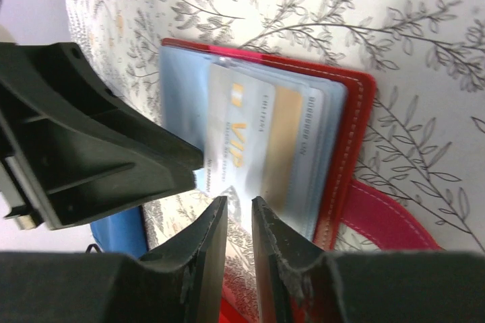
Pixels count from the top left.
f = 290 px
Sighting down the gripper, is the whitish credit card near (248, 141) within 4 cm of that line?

Yes

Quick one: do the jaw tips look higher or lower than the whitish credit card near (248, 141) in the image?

Lower

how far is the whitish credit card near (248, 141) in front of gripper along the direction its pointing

0.026 m

